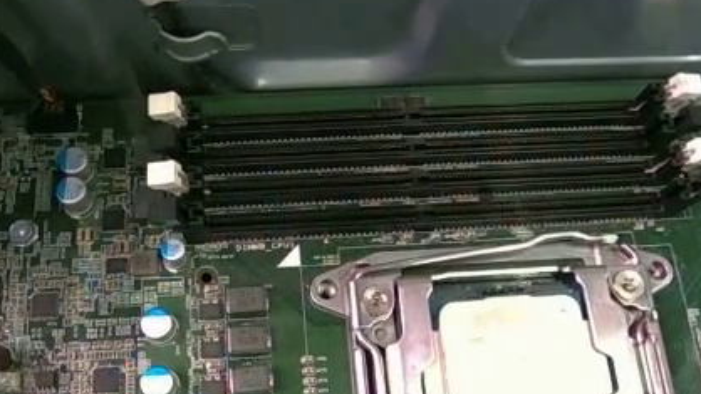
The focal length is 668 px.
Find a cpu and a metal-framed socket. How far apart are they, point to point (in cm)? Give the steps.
Cpu: at (522, 371), depth ≈ 17.1 cm
Metal-framed socket: at (363, 347), depth ≈ 17.5 cm
Gap in the image plane ≈ 4.1 cm
Depth gap = 17.5 - 17.1 = 0.4 cm
Distance = √(gap in the image plane² + depth gap²) = √(4.1² + 0.4²) = 4.1 cm
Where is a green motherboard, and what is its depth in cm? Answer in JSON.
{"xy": [96, 329], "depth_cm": 17.7}
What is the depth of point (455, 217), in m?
0.189
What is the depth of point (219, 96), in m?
0.200
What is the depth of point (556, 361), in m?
0.172
